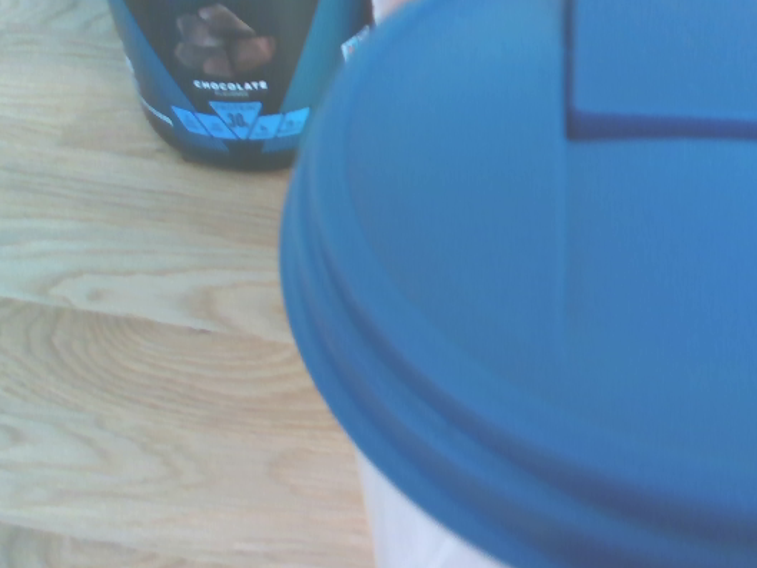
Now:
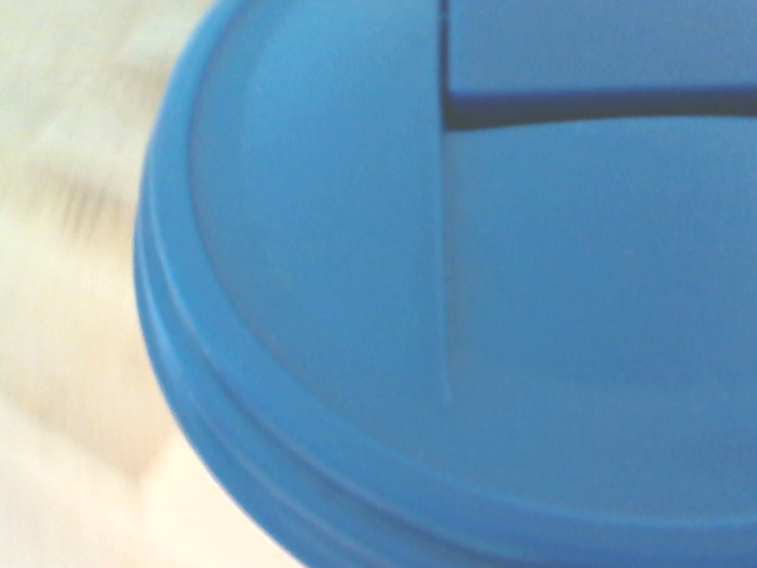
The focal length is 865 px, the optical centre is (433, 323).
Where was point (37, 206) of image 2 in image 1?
out of view
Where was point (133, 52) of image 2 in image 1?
[12, 271]
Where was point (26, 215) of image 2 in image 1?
out of view
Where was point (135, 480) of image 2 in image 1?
out of view
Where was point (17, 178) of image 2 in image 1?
out of view
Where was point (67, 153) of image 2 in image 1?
out of view
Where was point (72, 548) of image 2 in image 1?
out of view
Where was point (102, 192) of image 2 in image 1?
[16, 514]
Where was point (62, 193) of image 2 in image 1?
out of view
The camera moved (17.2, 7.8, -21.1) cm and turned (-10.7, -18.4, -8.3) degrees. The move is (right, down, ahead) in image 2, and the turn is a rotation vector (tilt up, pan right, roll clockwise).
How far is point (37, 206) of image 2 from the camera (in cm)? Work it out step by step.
In image 1: out of view, so can't triangulate
Depth ≈ 57.8 cm
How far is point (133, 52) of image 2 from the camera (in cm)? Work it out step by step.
In image 1: (12, 271)
Lens distortion: small
With the camera's turn undone = (12, 271) rotated by (10.7, 18.4, 8.3) degrees = (332, 79)
Shift in x = 332 − 133 = 199 px
Pixels from centre = 332 − 433 = -101 px
Depth = (focal length × move right − pixels from centre × move ahead) / shift = (865 × 17.2 − (-101) × (-21.1)) / 199 = (14878 − 2131.1) / 199 = 12746.9 / 199 = 64.1 cm
